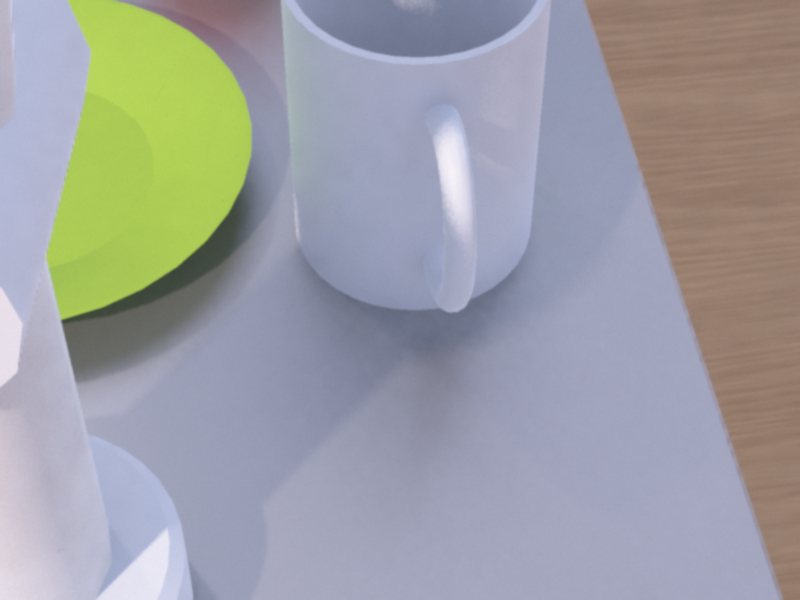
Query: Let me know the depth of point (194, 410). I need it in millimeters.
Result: Around 566 mm
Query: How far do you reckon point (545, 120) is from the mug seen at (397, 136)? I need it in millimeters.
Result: Around 136 mm
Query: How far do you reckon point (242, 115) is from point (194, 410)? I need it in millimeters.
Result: Around 121 mm
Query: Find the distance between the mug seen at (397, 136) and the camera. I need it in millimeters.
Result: Around 530 mm
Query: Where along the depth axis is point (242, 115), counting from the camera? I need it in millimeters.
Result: Around 628 mm
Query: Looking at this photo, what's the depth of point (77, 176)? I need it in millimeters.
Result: Around 628 mm
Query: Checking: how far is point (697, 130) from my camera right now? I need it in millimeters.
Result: Around 1582 mm
